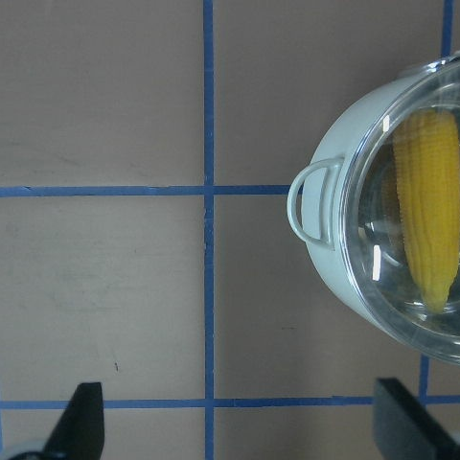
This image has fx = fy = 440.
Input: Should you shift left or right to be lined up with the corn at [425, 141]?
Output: right
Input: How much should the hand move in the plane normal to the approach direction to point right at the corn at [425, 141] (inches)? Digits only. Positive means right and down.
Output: 6.9, -4.3
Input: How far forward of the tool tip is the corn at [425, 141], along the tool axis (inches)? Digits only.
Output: 8.6
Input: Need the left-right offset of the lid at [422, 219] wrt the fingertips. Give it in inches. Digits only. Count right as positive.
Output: 7.1
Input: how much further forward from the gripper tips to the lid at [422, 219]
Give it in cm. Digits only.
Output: 22.8
